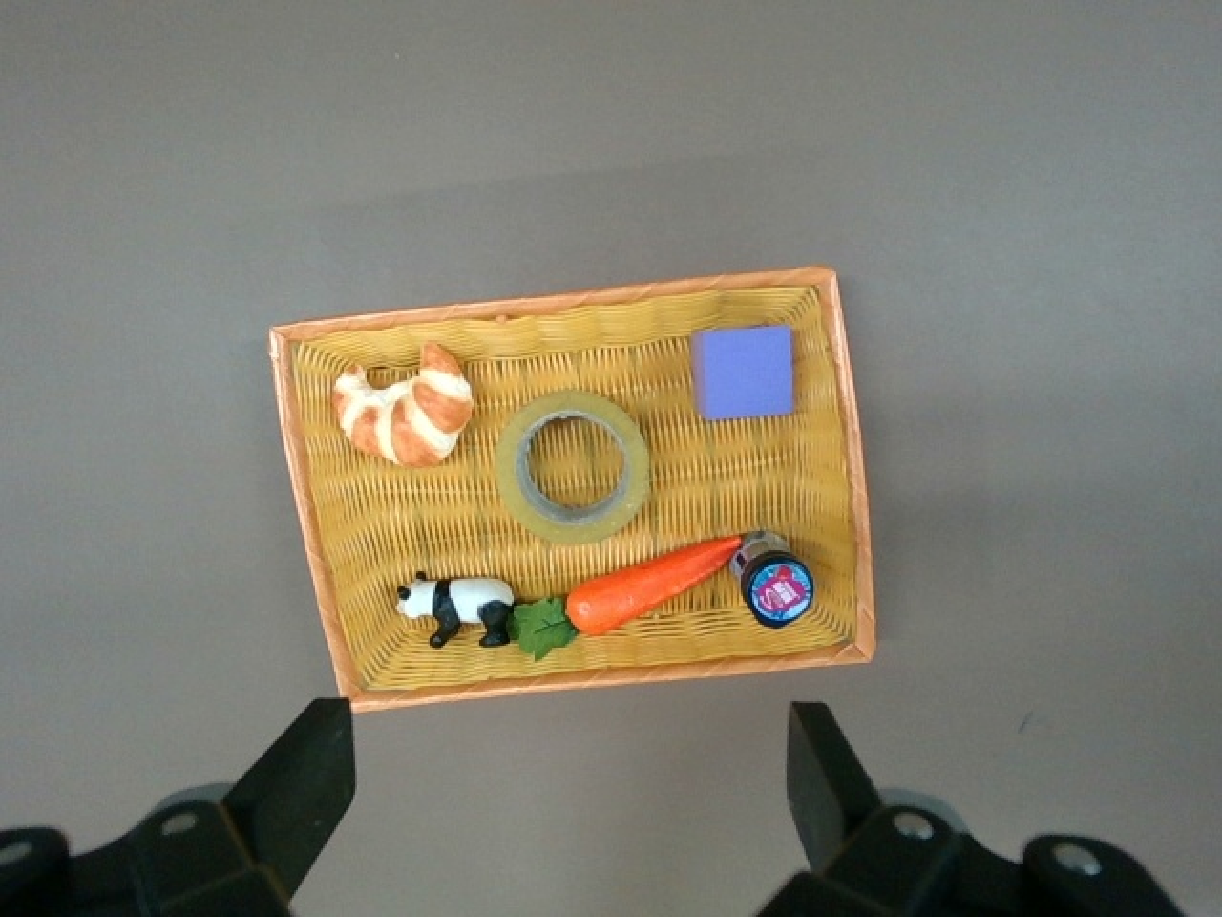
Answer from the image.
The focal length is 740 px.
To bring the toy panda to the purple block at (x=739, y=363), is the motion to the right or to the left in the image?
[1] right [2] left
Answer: 1
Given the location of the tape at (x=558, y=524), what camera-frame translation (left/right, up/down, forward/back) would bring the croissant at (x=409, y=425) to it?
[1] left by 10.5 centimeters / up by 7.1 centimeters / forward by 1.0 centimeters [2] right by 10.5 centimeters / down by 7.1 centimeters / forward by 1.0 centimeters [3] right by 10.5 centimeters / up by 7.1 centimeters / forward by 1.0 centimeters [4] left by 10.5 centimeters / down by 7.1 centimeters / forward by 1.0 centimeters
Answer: 2
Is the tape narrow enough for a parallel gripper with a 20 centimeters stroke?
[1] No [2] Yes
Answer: 2
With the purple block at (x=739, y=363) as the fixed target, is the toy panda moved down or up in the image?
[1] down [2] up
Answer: 2
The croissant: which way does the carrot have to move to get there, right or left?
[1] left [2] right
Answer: 1
